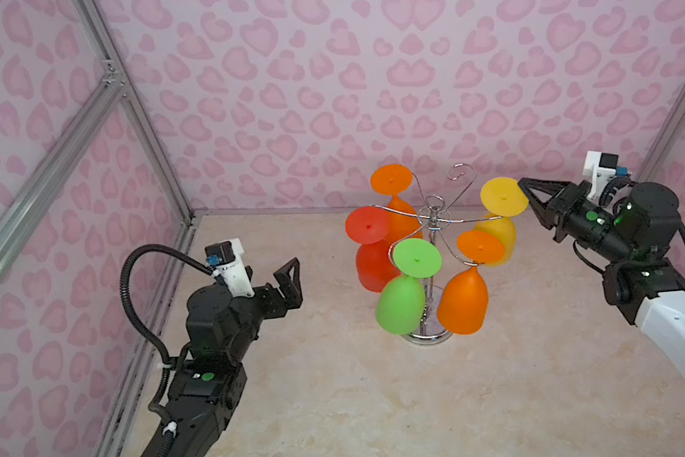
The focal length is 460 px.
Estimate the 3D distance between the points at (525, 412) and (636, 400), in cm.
22.8
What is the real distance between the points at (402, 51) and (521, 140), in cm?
36.4
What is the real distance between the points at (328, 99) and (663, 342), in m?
0.789
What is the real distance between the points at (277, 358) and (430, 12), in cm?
75.1
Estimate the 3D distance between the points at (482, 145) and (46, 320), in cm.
94.9
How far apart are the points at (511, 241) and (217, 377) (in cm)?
53.0
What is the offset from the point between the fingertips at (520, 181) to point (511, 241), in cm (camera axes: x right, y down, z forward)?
0.9, 9.4, 8.6
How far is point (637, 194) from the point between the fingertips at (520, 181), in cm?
18.9
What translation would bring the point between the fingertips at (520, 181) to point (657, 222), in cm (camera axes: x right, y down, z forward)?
11.2, 7.6, -18.2
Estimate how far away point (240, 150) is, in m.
1.122
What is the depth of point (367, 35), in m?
0.921
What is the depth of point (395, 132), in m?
1.088
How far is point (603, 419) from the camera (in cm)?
88.2
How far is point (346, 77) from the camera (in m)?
0.985
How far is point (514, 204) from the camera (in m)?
0.731
